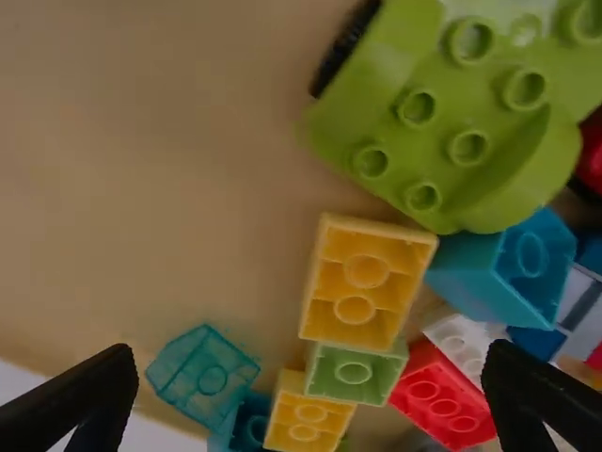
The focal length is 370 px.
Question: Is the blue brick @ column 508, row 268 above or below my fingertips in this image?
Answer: In the image, the blue brick @ column 508, row 268 is above the fingertips.

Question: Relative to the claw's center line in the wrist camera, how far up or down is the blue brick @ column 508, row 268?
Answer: The blue brick @ column 508, row 268 is 1.8 centimetres up.

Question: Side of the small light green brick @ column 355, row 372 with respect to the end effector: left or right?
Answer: Looks like right.

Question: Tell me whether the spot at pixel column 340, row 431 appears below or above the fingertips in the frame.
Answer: In the frame, the spot at pixel column 340, row 431 is below the fingertips.

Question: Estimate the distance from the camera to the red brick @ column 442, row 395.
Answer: About 15.9 centimetres.

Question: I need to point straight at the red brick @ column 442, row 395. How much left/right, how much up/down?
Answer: Shift 5.8 centimetres right and 6.2 centimetres down.

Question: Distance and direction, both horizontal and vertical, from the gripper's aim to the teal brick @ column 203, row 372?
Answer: Move 4.7 centimetres left and 5.4 centimetres down.

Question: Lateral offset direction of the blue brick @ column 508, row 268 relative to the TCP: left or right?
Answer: It's right for the blue brick @ column 508, row 268.

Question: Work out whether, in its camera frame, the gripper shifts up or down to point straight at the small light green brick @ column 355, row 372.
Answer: Down.

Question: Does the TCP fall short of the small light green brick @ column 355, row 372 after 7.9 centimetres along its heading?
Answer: No.

